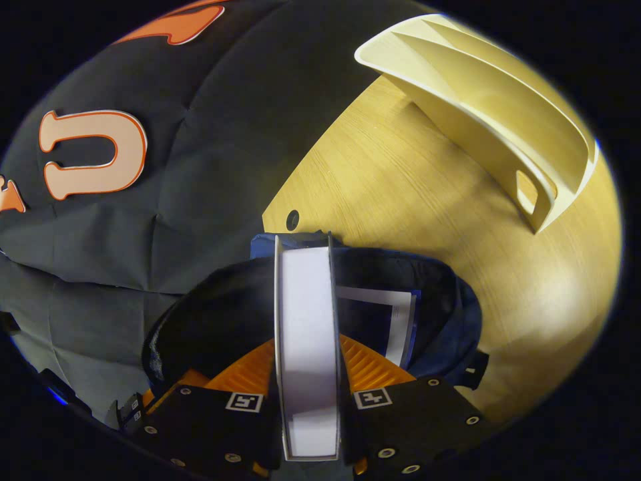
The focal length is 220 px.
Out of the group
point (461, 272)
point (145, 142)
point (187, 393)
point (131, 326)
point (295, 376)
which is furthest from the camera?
point (131, 326)

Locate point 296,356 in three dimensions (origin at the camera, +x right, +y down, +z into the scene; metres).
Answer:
(-0.013, 0.078, 0.109)

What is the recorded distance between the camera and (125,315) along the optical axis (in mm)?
382

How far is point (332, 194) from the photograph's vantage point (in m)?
0.424

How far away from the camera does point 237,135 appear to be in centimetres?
36.8

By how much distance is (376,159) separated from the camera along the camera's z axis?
344 mm

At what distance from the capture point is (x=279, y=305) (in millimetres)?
127

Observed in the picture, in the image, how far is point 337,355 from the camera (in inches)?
4.27

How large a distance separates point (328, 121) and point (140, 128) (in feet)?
1.321

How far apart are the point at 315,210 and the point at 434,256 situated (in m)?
0.280

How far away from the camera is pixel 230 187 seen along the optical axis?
497 mm

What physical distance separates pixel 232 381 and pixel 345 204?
1.197 ft

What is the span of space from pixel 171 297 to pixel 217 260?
211 millimetres

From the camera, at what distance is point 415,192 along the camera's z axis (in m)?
0.285

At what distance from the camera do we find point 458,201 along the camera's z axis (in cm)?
23.2

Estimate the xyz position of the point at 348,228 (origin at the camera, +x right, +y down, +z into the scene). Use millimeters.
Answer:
(52, -24, 384)

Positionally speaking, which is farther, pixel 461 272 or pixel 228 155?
pixel 228 155

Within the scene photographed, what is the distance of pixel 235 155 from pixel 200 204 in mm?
188

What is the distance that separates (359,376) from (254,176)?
1.722ft

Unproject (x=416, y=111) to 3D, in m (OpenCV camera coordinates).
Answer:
(0.172, -0.250, 0.277)

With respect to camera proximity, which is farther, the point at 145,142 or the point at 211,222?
the point at 211,222

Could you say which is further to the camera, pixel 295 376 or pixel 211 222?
pixel 211 222

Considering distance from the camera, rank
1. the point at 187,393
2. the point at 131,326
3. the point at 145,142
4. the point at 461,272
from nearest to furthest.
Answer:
the point at 187,393
the point at 461,272
the point at 145,142
the point at 131,326
